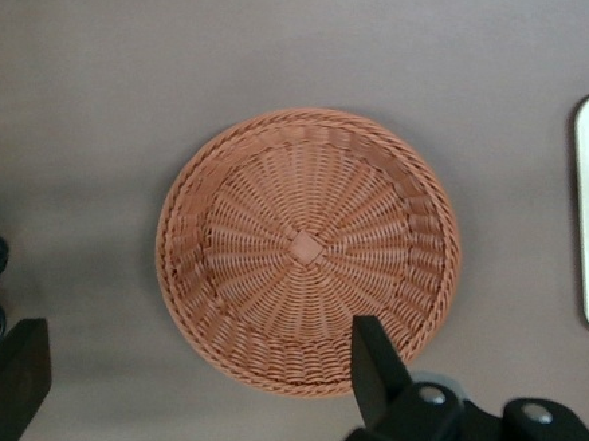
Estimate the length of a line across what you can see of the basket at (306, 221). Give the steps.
Physical span ≈ 29.2 cm
Opposite edges: (173, 318), (439, 183)
Apparent span = √((439 - 173)² + (318 - 183)²) = 298 px
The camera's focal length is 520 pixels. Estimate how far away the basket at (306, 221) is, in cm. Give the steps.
Depth = focal length · physical span / apparent span = 520 · 29.2 / 298 = 51.0 cm
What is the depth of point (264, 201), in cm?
54.2
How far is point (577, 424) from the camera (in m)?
0.098
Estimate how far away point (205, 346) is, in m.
0.525
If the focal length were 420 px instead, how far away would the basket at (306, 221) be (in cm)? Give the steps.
Depth = focal length · physical span / apparent span = 420 · 29.2 / 298 = 41.2 cm
